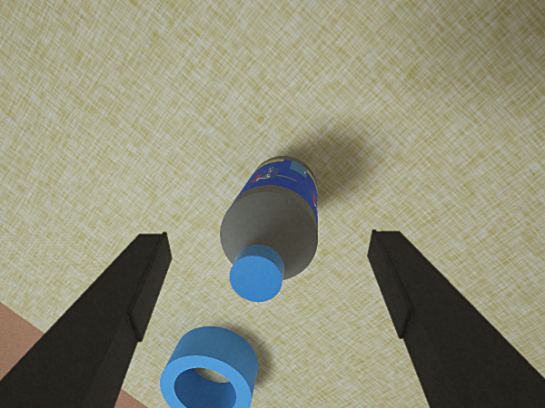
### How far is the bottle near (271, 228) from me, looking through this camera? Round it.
8 inches

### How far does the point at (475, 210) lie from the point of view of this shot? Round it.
13 inches

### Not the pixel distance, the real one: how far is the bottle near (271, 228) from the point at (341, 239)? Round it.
7 inches

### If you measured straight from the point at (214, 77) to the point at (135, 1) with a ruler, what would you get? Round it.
4 inches

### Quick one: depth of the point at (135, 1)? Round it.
12 inches

